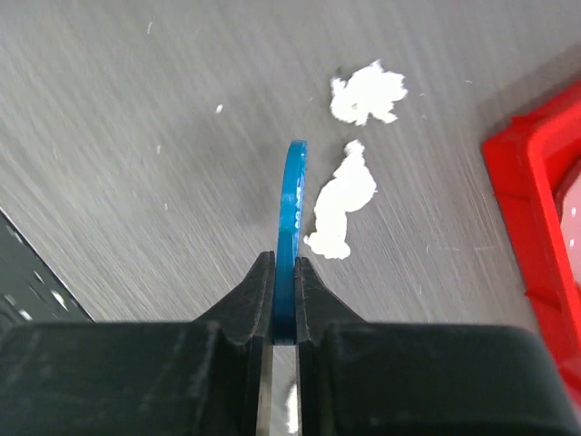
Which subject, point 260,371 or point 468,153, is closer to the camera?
point 260,371

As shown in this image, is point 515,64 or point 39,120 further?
point 515,64

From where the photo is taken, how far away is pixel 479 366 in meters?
0.031

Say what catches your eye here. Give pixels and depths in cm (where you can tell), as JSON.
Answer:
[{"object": "thin blue sweeper", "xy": [292, 201]}, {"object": "table", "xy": [137, 136], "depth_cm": 29.4}]

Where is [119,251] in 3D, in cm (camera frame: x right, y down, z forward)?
(-15.1, 2.9, 30.9)

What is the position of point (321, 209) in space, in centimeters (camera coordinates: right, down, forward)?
(3.0, -0.8, 35.2)

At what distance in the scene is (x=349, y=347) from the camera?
1.38 inches

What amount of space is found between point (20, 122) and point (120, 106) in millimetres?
73

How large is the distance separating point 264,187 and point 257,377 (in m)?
0.266

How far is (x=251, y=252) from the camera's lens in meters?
0.341

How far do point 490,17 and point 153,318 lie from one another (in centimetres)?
44.7

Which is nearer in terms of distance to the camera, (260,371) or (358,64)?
(260,371)

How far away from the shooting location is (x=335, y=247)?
0.364m

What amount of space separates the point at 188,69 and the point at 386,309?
31.3 centimetres

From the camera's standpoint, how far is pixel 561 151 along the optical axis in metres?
0.419

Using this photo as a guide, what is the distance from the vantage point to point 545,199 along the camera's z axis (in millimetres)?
326

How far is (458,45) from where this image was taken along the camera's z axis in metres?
0.357

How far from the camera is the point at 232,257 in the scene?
33.7 centimetres
